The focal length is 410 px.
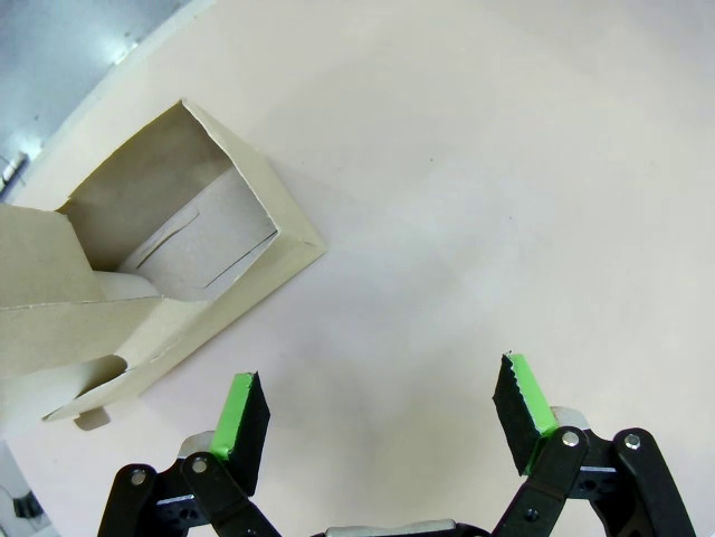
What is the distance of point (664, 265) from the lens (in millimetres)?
216

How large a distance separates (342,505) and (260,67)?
30.7 cm

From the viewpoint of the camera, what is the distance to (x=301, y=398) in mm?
243

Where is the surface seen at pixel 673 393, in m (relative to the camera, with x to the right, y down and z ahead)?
(0.217, 0.082, 0.210)

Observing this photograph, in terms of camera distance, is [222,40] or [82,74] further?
[82,74]

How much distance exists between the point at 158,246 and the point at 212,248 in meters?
0.04

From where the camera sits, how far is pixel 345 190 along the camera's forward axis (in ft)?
0.81

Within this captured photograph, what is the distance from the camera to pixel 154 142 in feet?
0.61

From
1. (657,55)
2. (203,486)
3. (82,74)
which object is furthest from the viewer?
(82,74)

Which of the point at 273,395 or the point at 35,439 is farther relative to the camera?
the point at 35,439

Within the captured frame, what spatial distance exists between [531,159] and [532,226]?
43mm

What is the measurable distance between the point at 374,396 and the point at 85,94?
70.74 inches

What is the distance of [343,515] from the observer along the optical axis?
0.23 metres

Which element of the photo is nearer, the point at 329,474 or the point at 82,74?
the point at 329,474

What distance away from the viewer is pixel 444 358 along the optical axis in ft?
0.77

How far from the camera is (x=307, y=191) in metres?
0.25

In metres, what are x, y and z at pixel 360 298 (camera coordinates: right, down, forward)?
(0.002, 0.014, 0.242)

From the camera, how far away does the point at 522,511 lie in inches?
2.73

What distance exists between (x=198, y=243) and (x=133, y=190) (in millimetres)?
62

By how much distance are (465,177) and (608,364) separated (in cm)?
15.0

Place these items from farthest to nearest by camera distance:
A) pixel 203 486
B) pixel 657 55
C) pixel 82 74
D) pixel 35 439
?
pixel 82 74, pixel 35 439, pixel 657 55, pixel 203 486

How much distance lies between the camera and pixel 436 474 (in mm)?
229

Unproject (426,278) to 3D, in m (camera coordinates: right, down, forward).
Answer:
(0.041, 0.002, 0.238)
